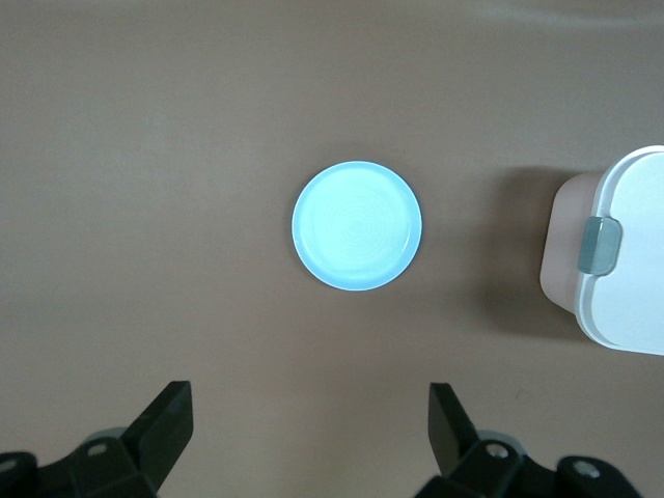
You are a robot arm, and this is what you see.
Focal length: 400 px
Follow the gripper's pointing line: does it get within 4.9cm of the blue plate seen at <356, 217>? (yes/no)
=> No
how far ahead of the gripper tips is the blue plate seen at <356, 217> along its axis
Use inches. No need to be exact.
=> 17
